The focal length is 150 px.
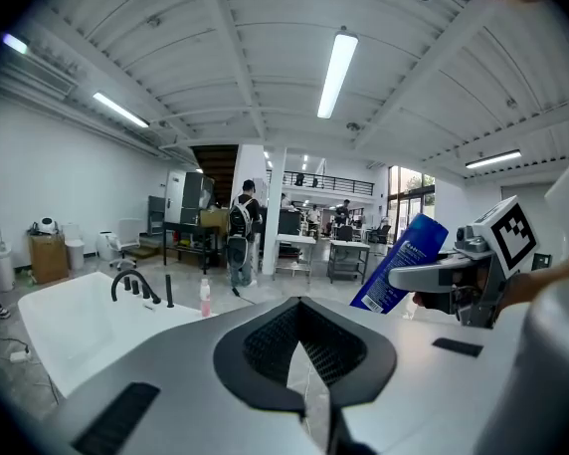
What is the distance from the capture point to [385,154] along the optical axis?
276.9 centimetres

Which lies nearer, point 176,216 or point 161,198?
point 161,198

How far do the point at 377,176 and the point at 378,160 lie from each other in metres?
3.526

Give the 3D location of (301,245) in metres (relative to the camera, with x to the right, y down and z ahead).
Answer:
(0.316, 0.331, 2.722)

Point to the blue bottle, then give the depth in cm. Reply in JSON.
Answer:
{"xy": [402, 263], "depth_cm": 15.3}

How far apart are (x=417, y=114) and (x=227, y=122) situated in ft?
11.313

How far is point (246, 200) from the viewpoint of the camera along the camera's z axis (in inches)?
85.32

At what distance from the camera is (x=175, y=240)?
138.62 inches

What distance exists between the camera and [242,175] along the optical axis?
3.332 m

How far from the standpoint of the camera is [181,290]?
6.339ft

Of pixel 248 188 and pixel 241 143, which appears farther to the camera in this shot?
pixel 241 143

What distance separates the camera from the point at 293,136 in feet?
9.311

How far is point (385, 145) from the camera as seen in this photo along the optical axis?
2.645 m

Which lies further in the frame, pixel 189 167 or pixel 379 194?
pixel 379 194

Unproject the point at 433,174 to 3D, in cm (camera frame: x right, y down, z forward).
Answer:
(390.4, -138.0, 275.7)

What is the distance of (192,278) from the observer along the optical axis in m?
2.370

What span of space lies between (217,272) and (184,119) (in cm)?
319.8

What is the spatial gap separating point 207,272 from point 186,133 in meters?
2.995
